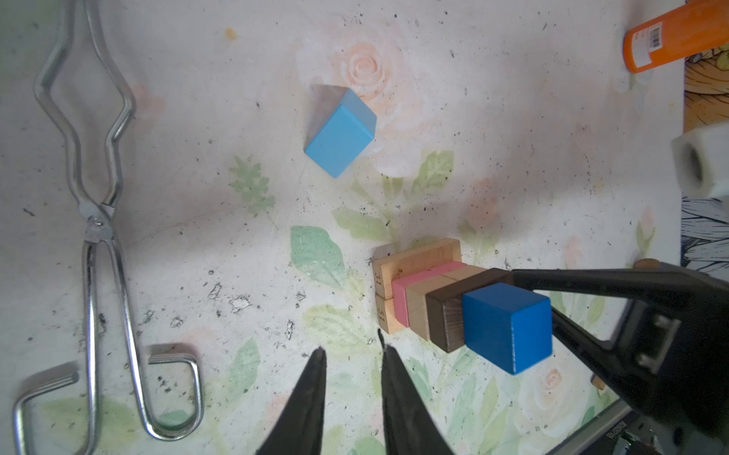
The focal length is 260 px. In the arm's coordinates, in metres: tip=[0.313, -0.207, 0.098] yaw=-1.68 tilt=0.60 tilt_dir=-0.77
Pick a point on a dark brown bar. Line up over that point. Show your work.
Dark brown bar: at (444, 300)
Where the gripper would land: (303, 298)
Offset right in the picture ~ 0.065 m
Offset up in the picture ~ 0.007 m
Picture right, in the arm's axes = (cos(yaw), sin(yaw)) = (cos(-1.68), sin(-1.68)) = (-0.109, -0.994)
Picture up, in the arm's axes = (-sin(yaw), cos(yaw)) = (0.994, -0.109)
Move = offset right * picture right + offset up * picture up = 0.065 * (-0.109, -0.994) + 0.007 * (0.994, -0.109) = (0.000, -0.065) m
Target = tip + move = (0.313, -0.207) + (0.000, -0.065) = (0.313, -0.272) m
Distance to move = sqrt(0.000**2 + (-0.065)**2) = 0.065 m
Already lined up (within 0.02 m)? 0.065 >= 0.02, so no
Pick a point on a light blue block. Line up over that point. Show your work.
Light blue block: at (338, 144)
Where the gripper would land: (303, 298)
Offset right in the picture ~ 0.019 m
Offset up in the picture ~ 0.095 m
Picture right, in the arm's axes = (cos(yaw), sin(yaw)) = (cos(-1.68), sin(-1.68)) = (-0.109, -0.994)
Picture up, in the arm's axes = (-sin(yaw), cos(yaw)) = (0.994, -0.109)
Move = offset right * picture right + offset up * picture up = 0.019 * (-0.109, -0.994) + 0.095 * (0.994, -0.109) = (0.092, -0.029) m
Target = tip + move = (0.313, -0.207) + (0.092, -0.029) = (0.405, -0.236) m
Distance to move = sqrt(0.092**2 + (-0.029)**2) = 0.096 m
Already lined up (within 0.02 m)? 0.096 >= 0.02, so no
